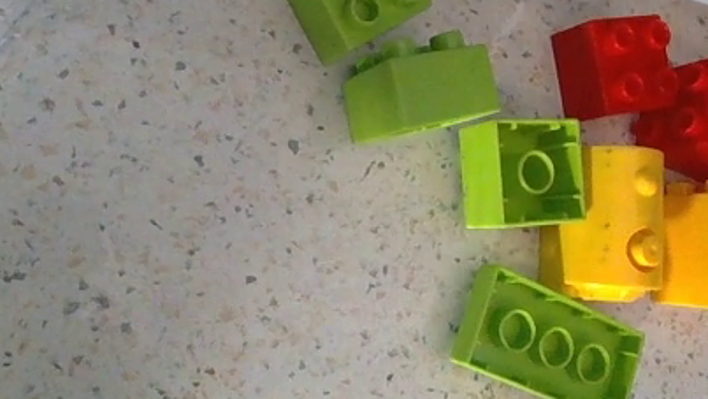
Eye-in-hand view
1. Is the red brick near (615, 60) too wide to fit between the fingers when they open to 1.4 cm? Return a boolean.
True
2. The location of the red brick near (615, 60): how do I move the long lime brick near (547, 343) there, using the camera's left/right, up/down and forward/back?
Right 2.4 cm; up 9.0 cm; forward 0.5 cm
